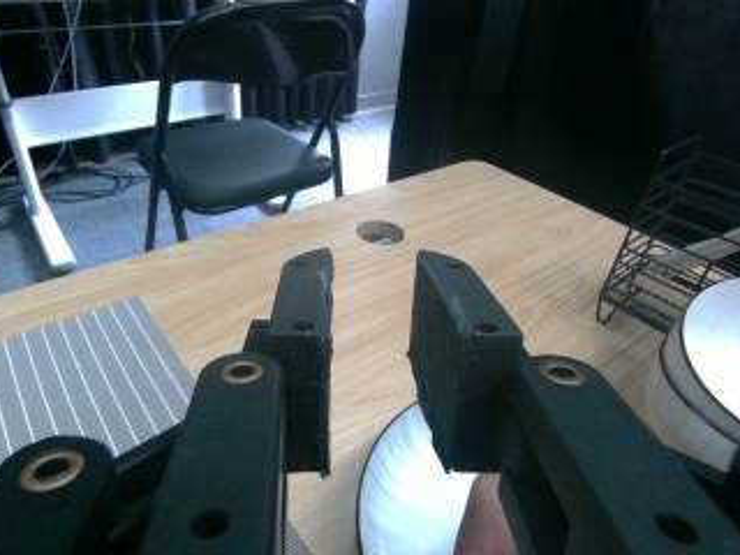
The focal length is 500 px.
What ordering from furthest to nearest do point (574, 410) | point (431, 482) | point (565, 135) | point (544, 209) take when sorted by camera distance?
point (565, 135)
point (544, 209)
point (431, 482)
point (574, 410)

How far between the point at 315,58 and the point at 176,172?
363mm

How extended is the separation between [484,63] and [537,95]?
0.180 metres

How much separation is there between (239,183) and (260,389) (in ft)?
3.251

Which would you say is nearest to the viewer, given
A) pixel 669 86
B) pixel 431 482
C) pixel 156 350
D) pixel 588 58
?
pixel 431 482

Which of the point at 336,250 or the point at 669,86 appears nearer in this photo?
the point at 336,250

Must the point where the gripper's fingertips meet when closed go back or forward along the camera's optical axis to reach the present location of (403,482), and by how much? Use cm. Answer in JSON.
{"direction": "forward", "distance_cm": 15.6}

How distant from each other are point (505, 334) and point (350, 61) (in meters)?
1.060

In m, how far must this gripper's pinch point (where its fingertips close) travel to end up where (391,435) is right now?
0.176

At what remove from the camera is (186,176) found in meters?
0.995

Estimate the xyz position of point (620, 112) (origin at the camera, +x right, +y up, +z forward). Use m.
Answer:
(0.632, 0.420, 1.328)

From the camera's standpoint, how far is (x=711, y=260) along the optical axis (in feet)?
1.168

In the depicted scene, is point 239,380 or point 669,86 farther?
point 669,86

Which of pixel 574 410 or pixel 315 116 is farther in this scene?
pixel 315 116

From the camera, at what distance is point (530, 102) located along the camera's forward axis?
1.520 metres

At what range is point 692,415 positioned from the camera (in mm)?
278

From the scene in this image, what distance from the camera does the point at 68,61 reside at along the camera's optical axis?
1.646m

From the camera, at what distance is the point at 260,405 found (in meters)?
0.063

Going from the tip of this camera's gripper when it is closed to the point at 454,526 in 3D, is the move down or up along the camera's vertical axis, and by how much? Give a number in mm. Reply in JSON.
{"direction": "down", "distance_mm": 122}

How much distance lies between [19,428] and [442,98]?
1406 millimetres

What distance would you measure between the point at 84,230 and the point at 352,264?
1488mm

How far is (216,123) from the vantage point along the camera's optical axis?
124.9 centimetres

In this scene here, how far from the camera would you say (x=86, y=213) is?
1.691 metres

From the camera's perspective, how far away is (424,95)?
148.9 cm

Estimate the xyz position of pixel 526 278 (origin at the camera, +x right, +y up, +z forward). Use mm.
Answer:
(144, -1, 482)

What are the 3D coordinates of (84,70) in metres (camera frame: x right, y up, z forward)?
(-1.018, 0.739, 1.698)

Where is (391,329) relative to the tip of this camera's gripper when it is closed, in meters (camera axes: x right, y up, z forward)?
(0.017, -0.034, 0.289)
